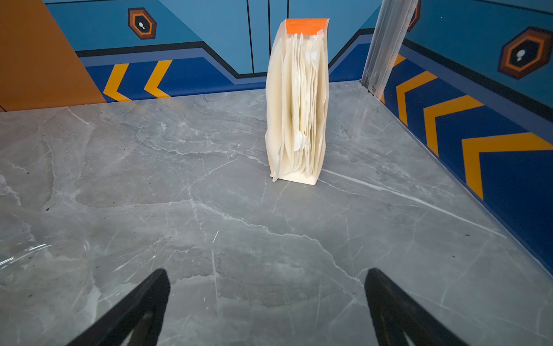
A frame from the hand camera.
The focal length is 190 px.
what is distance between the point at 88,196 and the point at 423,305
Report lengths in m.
About 0.352 m.
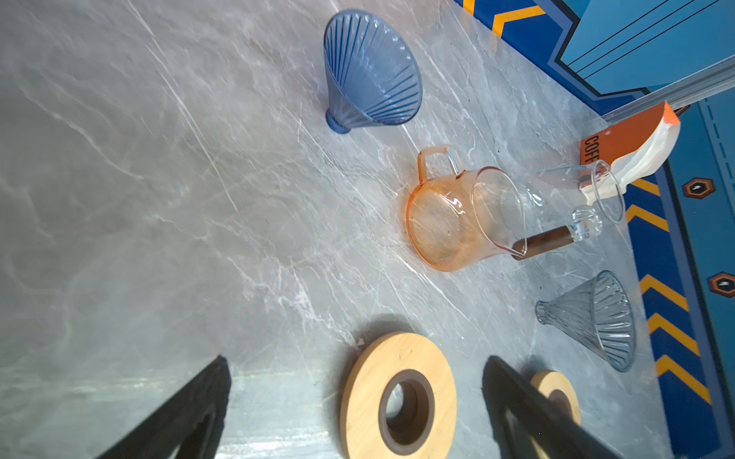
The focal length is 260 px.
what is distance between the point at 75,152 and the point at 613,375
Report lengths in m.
About 0.752 m.
